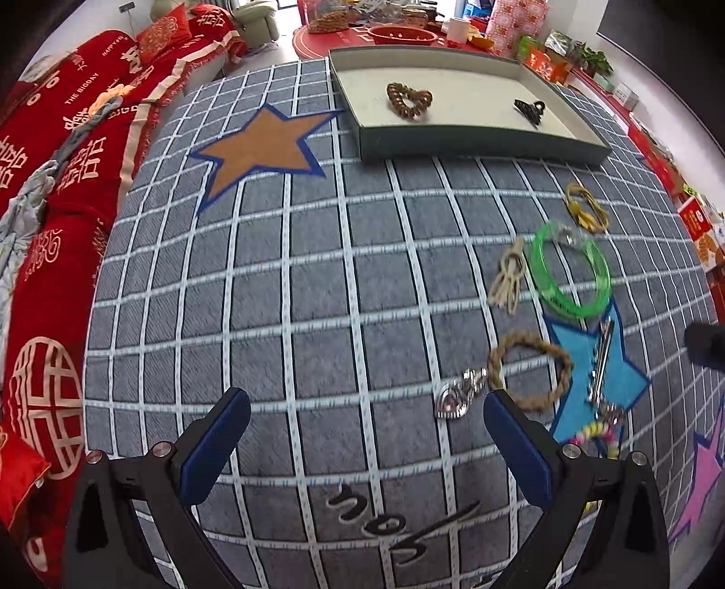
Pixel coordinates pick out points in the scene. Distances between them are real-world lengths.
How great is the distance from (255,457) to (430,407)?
0.100m

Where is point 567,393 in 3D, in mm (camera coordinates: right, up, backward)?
(128, -53, -138)

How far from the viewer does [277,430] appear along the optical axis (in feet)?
0.446

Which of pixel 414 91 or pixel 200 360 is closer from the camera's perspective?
pixel 200 360

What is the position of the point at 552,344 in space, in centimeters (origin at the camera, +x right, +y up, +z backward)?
(11.5, -2.1, -14.4)

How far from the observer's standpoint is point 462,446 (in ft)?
0.432

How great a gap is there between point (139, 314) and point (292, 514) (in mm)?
174

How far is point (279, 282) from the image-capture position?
16.4 cm

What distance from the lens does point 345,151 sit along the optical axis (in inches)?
7.88

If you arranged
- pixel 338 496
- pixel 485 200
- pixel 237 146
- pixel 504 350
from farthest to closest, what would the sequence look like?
pixel 237 146
pixel 485 200
pixel 504 350
pixel 338 496

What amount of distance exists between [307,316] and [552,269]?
169mm

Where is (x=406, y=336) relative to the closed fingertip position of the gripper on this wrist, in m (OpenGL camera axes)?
(0.023, 0.020, -0.022)

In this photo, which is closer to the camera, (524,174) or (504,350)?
(504,350)

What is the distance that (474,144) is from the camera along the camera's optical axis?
18.6cm

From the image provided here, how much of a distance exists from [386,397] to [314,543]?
0.320 feet

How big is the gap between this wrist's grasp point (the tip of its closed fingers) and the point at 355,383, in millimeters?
15

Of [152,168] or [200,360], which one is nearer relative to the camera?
[200,360]

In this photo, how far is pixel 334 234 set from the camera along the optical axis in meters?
0.174

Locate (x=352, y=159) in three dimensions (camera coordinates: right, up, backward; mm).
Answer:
(-11, 118, -197)

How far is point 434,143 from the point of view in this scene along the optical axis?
0.599 ft

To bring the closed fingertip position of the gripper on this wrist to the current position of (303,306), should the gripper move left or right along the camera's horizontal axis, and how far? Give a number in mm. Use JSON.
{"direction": "left", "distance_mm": 36}

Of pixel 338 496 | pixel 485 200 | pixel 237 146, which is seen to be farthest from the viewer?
pixel 237 146

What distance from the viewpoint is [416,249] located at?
16.9cm

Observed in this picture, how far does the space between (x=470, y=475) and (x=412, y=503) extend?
3.5 cm

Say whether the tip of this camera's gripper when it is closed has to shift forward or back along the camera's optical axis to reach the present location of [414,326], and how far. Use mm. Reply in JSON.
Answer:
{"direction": "forward", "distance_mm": 23}

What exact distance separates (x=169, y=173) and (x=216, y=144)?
57mm

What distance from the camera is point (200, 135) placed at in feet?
0.734
